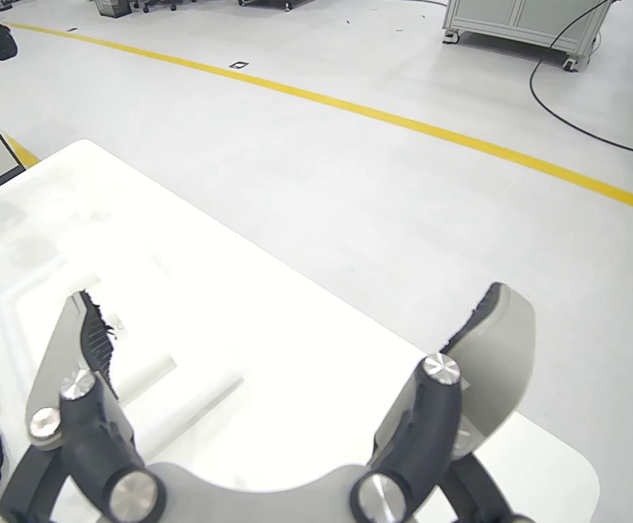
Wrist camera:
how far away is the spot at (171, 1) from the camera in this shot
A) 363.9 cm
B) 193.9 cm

A)

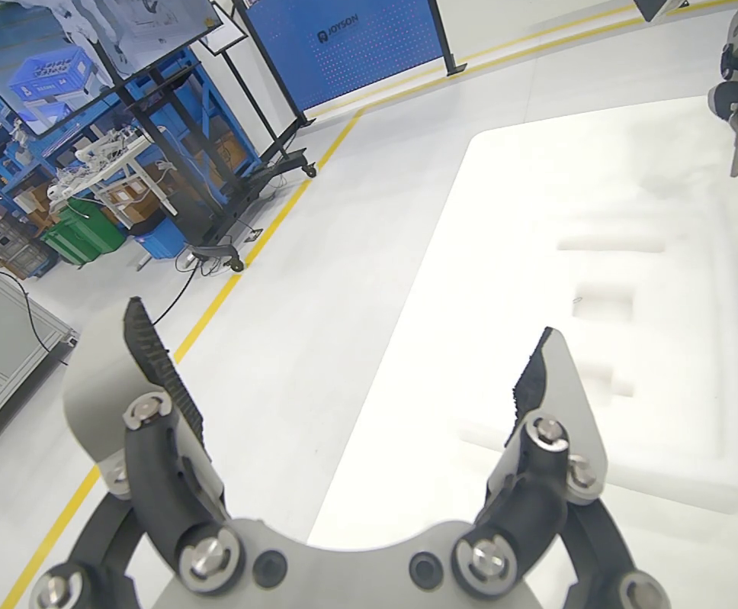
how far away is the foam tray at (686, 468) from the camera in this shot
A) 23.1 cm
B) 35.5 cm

A)

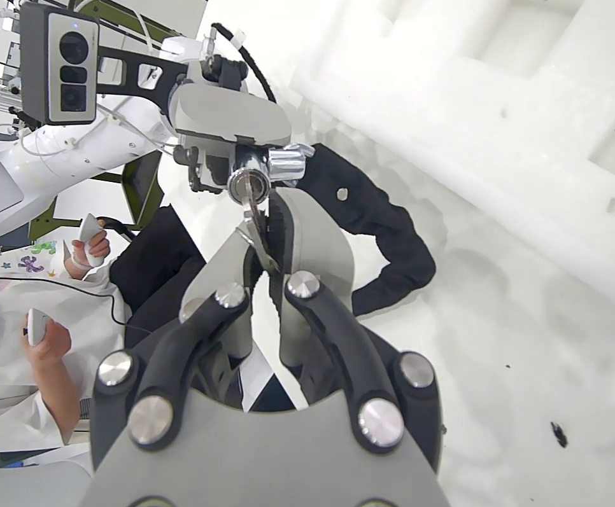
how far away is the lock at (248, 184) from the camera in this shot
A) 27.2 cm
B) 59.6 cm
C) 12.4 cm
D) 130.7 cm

C)

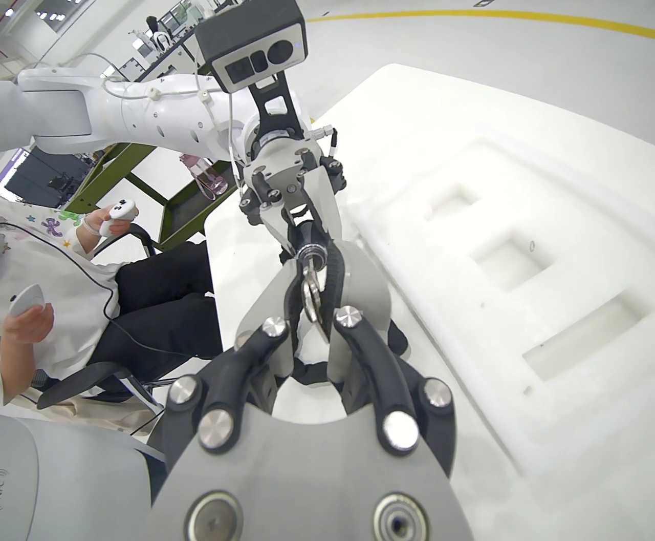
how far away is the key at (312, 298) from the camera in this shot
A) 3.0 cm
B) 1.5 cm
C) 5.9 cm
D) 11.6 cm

D)

